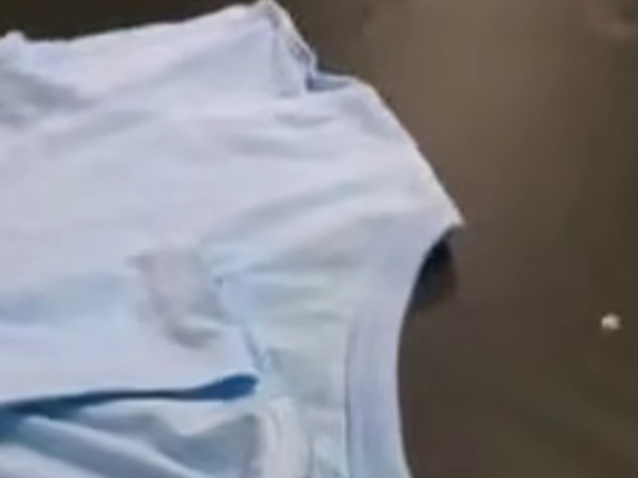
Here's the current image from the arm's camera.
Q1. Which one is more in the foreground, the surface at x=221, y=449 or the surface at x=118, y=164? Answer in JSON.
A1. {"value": "surface at x=221, y=449"}

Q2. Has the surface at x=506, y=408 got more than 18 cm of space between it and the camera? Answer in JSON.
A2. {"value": true}

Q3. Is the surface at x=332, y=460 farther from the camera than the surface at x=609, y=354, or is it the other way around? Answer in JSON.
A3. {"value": "surface at x=609, y=354"}

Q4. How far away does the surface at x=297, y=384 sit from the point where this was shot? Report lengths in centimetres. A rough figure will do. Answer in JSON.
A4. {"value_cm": 28}

